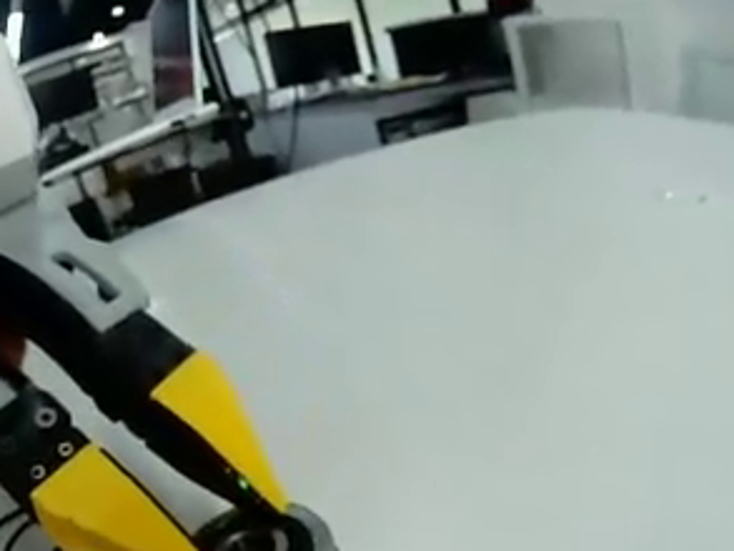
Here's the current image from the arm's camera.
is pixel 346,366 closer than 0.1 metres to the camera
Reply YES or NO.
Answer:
NO.
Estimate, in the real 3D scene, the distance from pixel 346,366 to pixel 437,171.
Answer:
0.392 metres.
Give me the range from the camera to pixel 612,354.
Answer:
0.211 metres.
